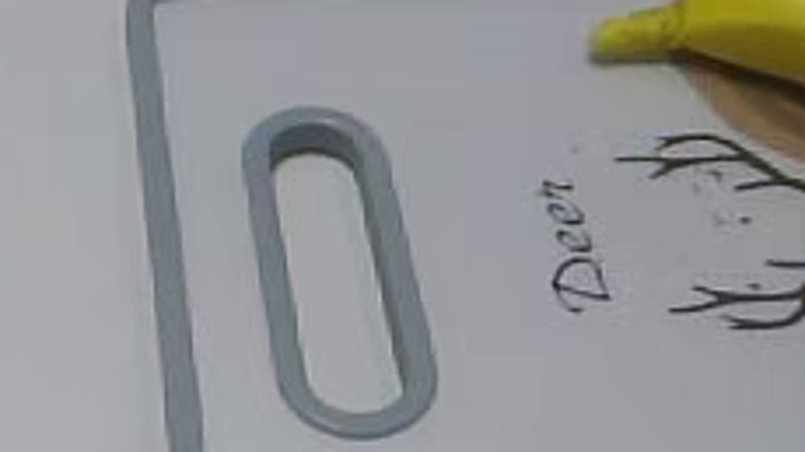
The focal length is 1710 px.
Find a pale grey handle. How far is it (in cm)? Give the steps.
Position in the image: (299, 131)
Edge pixels: (261, 288), (412, 258)
Span in pixels = sqrt((412 - 261)**2 + (288 - 258)**2) = 154 px
Physical span ~ 4.2 cm
Depth = focal length * physical span / span in pixels = 1710 * 4.2 / 154 = 46.6 cm
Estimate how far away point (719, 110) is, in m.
0.495
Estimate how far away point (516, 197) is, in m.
0.471
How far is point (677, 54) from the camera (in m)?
0.509
